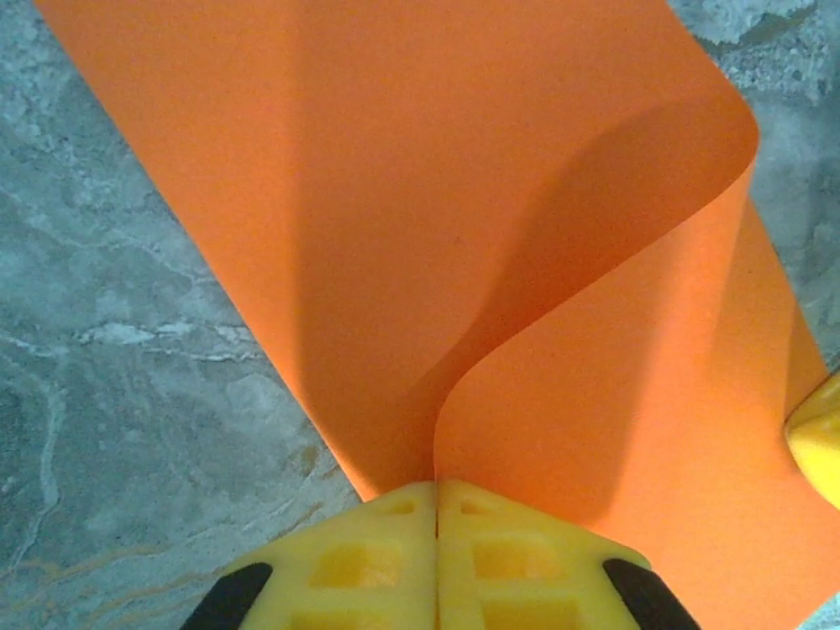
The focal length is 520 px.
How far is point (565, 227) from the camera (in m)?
0.096
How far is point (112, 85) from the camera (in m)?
0.079
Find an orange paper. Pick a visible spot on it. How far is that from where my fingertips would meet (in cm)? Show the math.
Where the fingertips would meet: at (433, 509), depth ~ 9.3 cm
Orange paper: at (470, 213), depth ~ 9.2 cm
Ahead = object depth - fingertip depth = 9.2 - 9.3 = -0.1 cm
Right of the fingertips ~ 0.7 cm
Down from the fingertips ~ -5.3 cm
Straight-line distance = sqrt(ahead**2 + right**2 + down**2) = sqrt((-0.1)**2 + 0.7**2 + (-5.3)**2) = 5.3 cm
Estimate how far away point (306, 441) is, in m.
0.091
